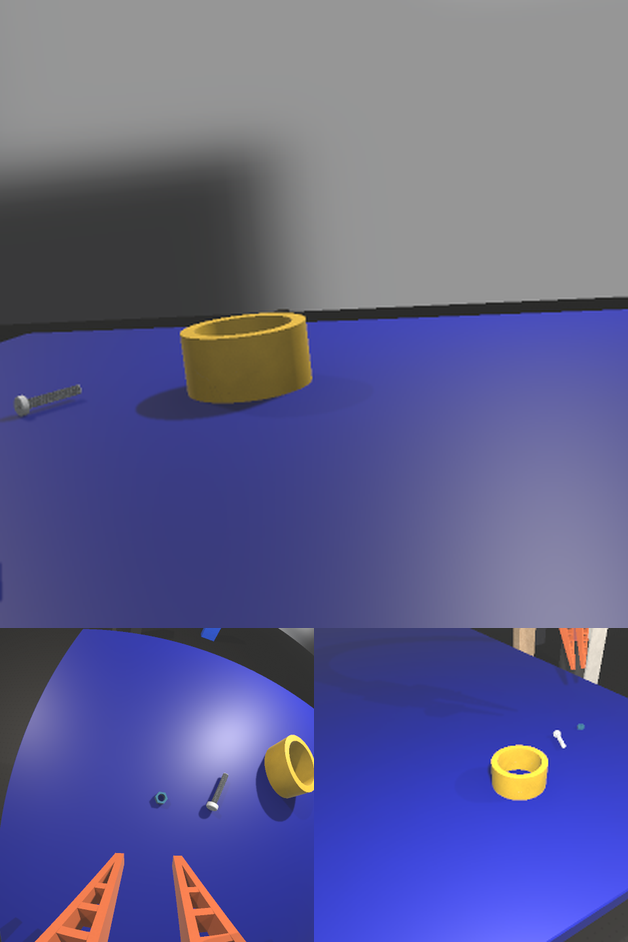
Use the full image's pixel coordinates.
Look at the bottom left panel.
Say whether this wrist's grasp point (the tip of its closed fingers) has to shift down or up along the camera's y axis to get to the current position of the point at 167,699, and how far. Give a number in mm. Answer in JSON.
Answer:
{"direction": "up", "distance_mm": 169}

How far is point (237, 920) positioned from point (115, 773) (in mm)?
266

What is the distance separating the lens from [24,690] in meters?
0.960

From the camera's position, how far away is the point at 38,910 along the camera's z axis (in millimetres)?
152

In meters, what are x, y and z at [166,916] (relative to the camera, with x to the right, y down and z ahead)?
(0.013, 0.157, 0.184)

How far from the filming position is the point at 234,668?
0.324 metres

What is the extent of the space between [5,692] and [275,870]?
1692mm

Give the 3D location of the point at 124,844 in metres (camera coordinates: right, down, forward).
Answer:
(-0.036, 0.066, 0.196)

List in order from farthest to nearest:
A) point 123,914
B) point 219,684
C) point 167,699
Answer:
point 219,684
point 167,699
point 123,914

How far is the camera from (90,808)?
197mm

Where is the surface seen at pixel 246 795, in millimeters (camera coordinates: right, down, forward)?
(129, 15, 247)

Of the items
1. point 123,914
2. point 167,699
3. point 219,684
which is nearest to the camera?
point 123,914

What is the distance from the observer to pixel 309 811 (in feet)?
0.911

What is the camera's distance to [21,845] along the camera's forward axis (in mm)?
167

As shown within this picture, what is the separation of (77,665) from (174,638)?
172.3 cm

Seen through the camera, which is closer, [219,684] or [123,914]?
[123,914]

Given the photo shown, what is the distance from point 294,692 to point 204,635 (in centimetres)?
132.6

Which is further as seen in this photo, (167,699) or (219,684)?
(219,684)

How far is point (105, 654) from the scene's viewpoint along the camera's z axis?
0.259 m

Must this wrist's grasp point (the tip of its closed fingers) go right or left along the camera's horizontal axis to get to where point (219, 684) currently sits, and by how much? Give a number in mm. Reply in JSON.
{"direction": "right", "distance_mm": 121}

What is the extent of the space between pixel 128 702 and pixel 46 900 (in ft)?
0.907

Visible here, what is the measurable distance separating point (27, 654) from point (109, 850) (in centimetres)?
180.9

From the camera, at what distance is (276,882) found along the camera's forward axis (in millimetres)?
226

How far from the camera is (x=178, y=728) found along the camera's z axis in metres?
0.248

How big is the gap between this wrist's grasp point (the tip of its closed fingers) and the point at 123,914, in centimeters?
13.8
